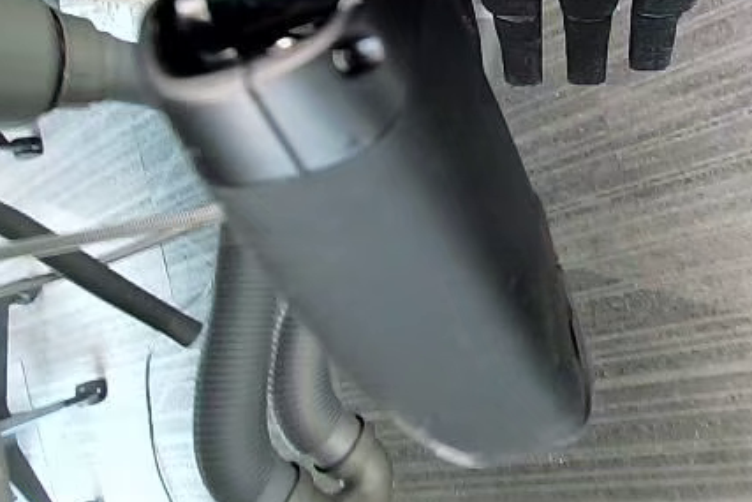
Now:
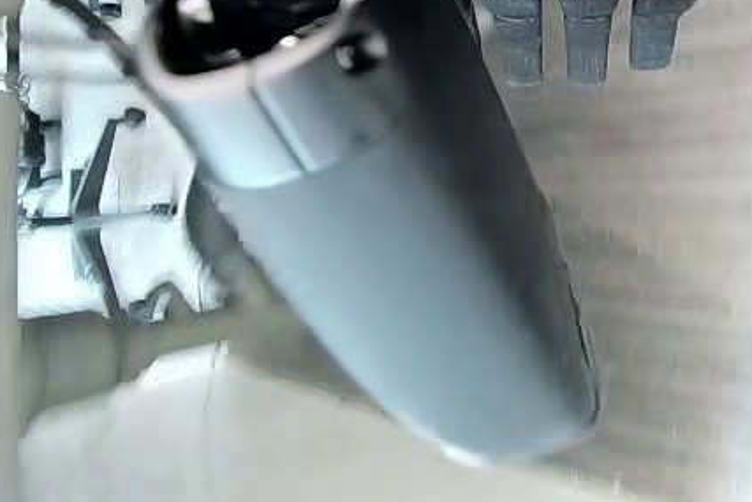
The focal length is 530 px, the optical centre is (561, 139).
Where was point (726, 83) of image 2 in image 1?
[744, 106]
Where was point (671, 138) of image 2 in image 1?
[698, 175]
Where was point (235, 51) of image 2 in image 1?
on the gripper
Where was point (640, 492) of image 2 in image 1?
out of view
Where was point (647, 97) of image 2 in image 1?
[660, 139]
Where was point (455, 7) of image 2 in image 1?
on the gripper
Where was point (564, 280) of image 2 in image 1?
on the gripper
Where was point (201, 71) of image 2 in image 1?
on the gripper
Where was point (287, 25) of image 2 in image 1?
on the gripper
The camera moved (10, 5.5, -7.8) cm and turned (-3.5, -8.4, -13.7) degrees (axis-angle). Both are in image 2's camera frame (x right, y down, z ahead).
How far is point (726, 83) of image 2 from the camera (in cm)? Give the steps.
Same point in image 1: (744, 106)
Lens distortion: small
With the camera's turn undone = (744, 106) rotated by (3.5, 8.4, 13.7) degrees = (843, 128)
Shift in x = 843 − 726 = 117 px
Pixels from centre = 843 − 561 = 282 px
Depth = (focal length × move right − pixels from centre × move ahead) / shift = (530 × 10 − 282 × (-7.8)) / 117 = (5300 − (-2199.6)) / 117 = 7499.6 / 117 = 64.1 cm
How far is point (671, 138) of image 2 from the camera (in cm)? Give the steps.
Same point in image 1: (698, 175)
Lens distortion: small
With the camera's turn undone = (698, 175) rotated by (3.5, 8.4, 13.7) degrees = (774, 186)
Shift in x = 774 − 671 = 103 px
Pixels from centre = 774 − 561 = 213 px
Depth = (focal length × move right − pixels from centre × move ahead) / shift = (530 × 10 − 213 × (-7.8)) / 103 = (5300 − (-1661.4)) / 103 = 6961.4 / 103 = 67.6 cm
